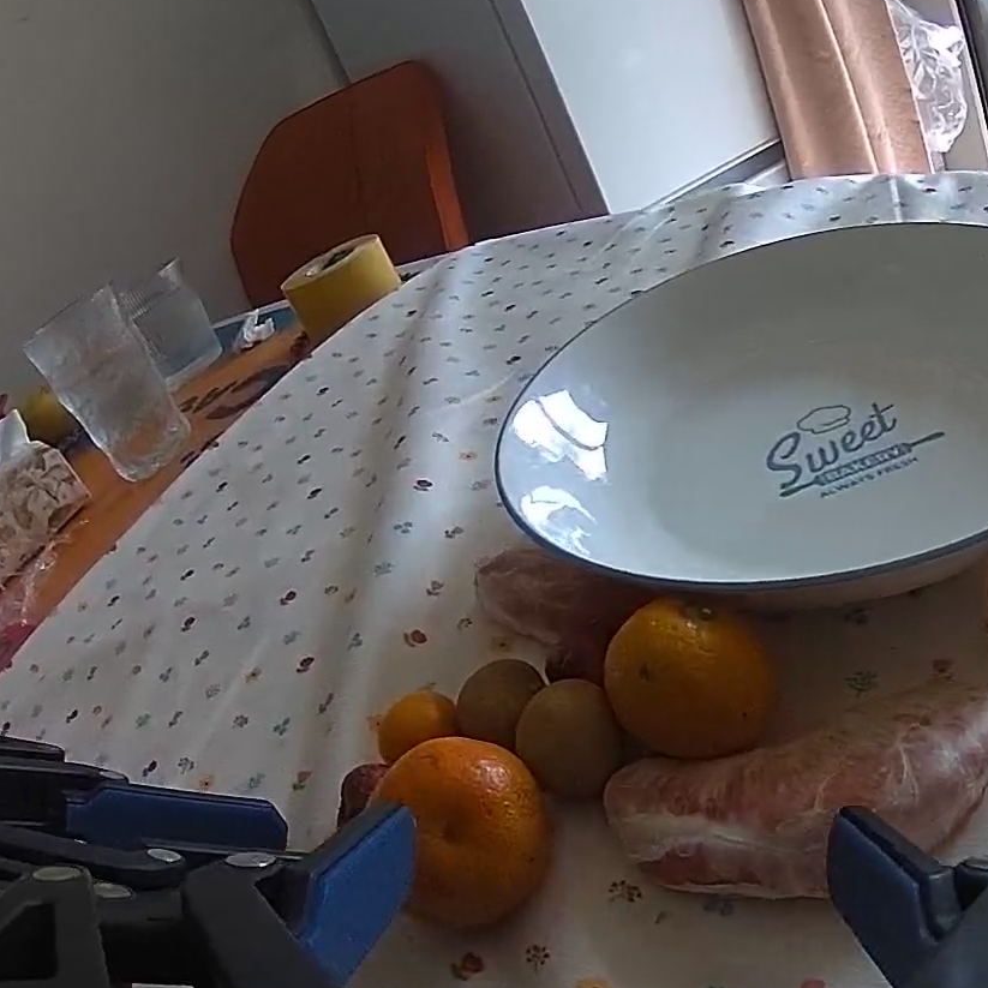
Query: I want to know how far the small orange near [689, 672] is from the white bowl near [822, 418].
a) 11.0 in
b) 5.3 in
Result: b
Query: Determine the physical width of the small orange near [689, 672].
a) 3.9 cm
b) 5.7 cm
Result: a
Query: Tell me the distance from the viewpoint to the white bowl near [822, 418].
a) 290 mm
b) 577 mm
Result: a
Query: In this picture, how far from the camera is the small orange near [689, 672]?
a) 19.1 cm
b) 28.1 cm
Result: a
